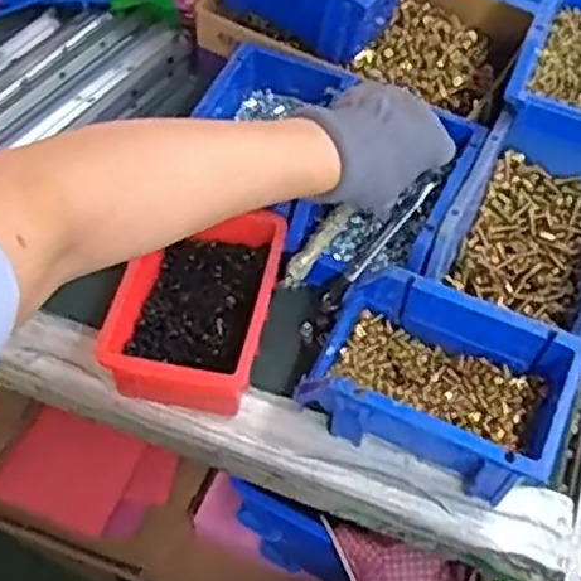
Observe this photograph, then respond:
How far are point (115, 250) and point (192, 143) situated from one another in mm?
69

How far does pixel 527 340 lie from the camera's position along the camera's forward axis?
526 millimetres

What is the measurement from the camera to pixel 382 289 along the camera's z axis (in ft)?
1.888

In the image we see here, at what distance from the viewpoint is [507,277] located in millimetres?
602

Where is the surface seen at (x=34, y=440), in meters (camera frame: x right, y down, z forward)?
(-0.294, 0.173, 0.937)

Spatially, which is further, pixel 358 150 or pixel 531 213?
pixel 531 213

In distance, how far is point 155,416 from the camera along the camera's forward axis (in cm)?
54.7

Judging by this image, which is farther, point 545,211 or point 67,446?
point 67,446

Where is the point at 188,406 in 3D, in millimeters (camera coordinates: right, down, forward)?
(-69, 78, 546)

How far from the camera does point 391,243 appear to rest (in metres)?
0.612

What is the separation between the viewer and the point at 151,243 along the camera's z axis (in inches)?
16.58

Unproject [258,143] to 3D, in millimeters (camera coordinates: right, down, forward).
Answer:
(-17, -82, 458)

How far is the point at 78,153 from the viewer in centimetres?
37.2

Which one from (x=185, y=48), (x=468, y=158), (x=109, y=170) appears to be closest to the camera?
(x=109, y=170)

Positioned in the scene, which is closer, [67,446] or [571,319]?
[571,319]

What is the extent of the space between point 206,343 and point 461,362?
6.98 inches

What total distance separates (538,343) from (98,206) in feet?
0.974

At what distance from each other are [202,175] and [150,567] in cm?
56.5

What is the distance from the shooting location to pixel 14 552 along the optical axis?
3.986 feet

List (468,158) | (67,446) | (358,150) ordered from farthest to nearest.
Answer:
(67,446), (468,158), (358,150)

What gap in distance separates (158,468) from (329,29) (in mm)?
516

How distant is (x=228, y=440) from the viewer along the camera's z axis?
54.0cm

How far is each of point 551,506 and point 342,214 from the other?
249 millimetres
